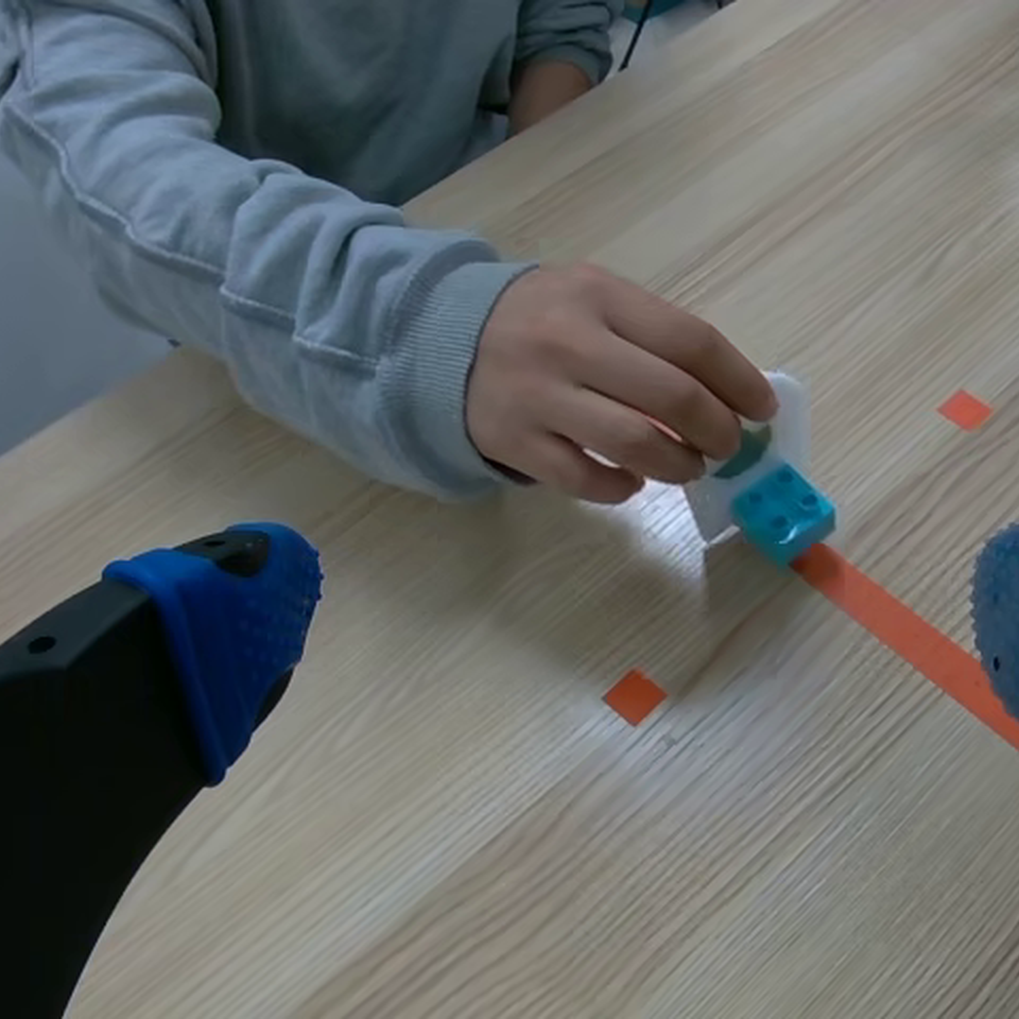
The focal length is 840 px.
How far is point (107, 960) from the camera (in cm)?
33.2
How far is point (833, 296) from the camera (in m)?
0.468
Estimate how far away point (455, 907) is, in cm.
32.0
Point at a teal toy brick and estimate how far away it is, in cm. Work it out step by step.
Position in the image: (782, 514)
Opposite edges: (754, 484), (814, 544)
Size in pixels = sqrt((814 - 754)^2 + (544 - 484)^2) = 85 px
Actual size: about 3.7 cm
Distance from the camera = focal length * actual size / size in pixels = 840 * 3.7 / 85 = 36.6 cm
